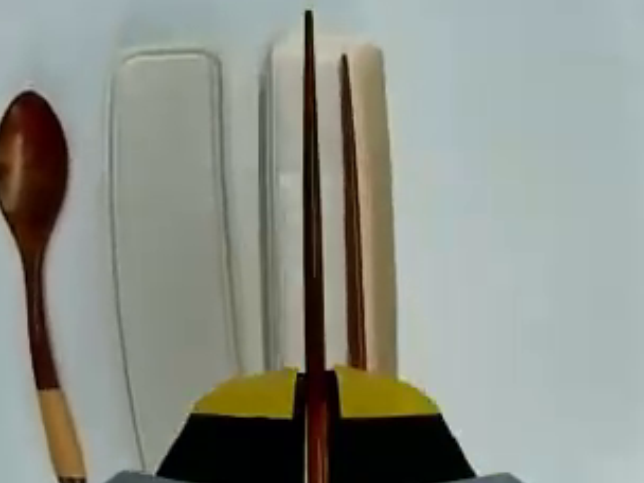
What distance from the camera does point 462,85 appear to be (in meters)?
0.221

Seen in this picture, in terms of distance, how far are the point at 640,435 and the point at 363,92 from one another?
31.0cm

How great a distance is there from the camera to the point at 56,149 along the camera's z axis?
167 millimetres

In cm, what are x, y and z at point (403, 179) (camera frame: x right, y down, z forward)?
(3.9, -2.9, 21.1)

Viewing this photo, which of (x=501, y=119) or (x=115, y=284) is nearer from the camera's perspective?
(x=115, y=284)

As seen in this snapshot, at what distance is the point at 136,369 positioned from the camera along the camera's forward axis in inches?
7.18

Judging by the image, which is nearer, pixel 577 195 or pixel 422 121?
pixel 422 121

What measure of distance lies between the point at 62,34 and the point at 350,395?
0.206 m

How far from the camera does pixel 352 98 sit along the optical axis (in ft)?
0.647

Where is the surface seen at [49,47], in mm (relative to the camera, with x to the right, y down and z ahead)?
(-135, -91, 177)

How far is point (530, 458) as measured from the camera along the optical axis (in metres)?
0.223

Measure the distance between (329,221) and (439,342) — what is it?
0.082 metres

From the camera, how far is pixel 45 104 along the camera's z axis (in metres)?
0.162

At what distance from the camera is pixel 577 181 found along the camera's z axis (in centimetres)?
23.5

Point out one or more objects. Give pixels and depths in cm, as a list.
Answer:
- cutlery case (373, 206): 19.0 cm
- wooden spoon (34, 248): 16.9 cm

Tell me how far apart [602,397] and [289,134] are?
250 millimetres

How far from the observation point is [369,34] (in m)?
0.211

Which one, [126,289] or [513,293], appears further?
[513,293]
